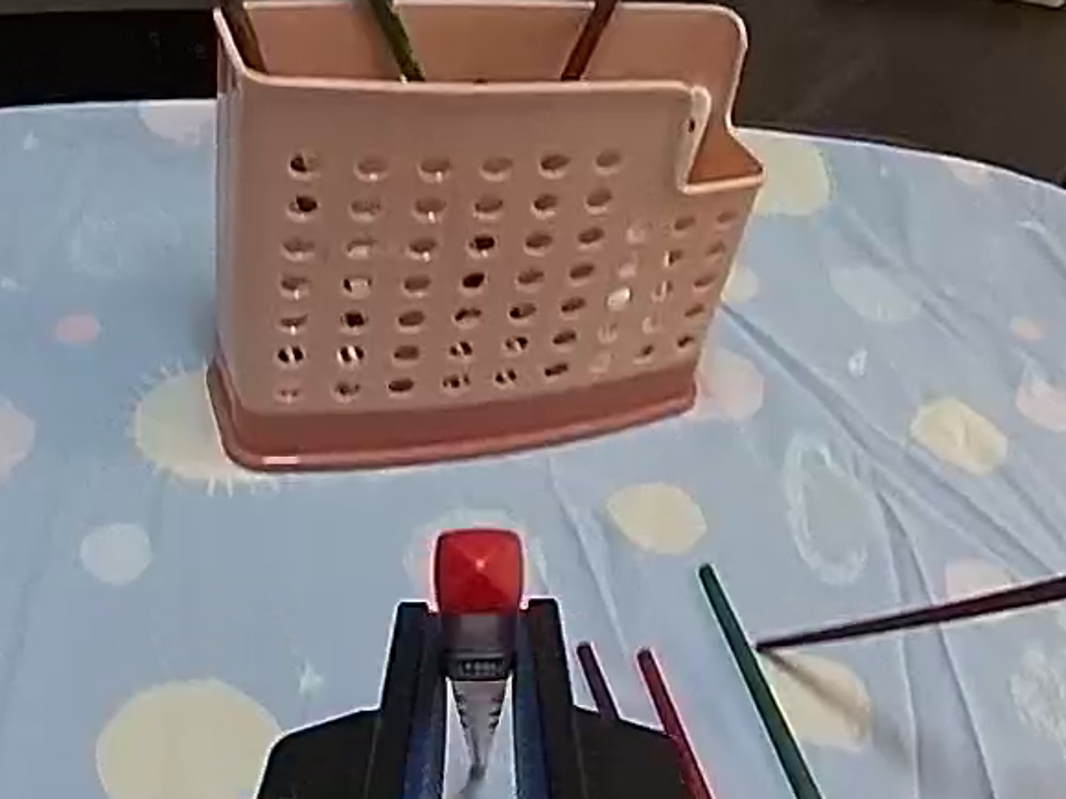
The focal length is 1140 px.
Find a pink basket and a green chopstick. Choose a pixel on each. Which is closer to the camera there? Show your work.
Pink basket: pixel (477, 262), depth ≈ 35.3 cm
Green chopstick: pixel (796, 775), depth ≈ 31.0 cm
Depths: 31.0 < 35.3
Closer to the camera: green chopstick
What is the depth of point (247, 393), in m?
0.370
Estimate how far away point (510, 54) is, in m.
0.380
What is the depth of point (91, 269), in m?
0.455
